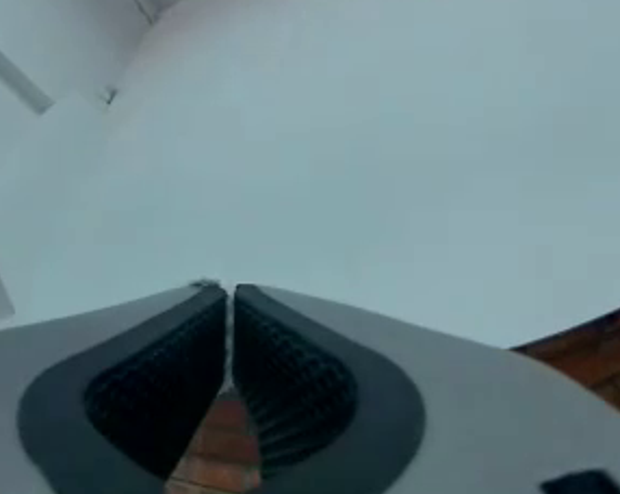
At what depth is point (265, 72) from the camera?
0.728 metres

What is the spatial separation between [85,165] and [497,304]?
1.036 meters

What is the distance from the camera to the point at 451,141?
481mm

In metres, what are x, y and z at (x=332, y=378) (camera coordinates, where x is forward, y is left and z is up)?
(0.081, -0.006, -0.031)

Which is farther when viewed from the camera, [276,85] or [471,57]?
[276,85]

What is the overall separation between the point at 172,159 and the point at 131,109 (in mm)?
407

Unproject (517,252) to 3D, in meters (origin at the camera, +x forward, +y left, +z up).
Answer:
(0.396, -0.251, -0.019)

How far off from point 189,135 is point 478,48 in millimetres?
664

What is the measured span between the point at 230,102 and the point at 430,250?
569mm

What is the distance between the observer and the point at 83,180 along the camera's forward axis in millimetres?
820

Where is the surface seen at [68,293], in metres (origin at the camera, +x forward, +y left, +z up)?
(0.658, 0.541, -0.144)

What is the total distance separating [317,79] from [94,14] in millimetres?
1115

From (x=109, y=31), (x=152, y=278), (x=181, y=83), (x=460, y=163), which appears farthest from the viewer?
(x=109, y=31)

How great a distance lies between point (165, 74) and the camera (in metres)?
0.928

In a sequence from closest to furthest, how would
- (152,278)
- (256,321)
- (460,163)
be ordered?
(256,321)
(460,163)
(152,278)

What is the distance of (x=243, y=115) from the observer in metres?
0.686

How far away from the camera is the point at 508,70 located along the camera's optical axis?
0.479 meters

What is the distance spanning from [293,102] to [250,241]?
315 millimetres

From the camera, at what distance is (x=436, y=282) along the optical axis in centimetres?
42.3

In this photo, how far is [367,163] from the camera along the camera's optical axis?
52.5 cm

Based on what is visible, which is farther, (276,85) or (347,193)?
(276,85)

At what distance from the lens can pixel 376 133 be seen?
539 mm

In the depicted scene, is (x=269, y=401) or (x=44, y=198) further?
(x=44, y=198)
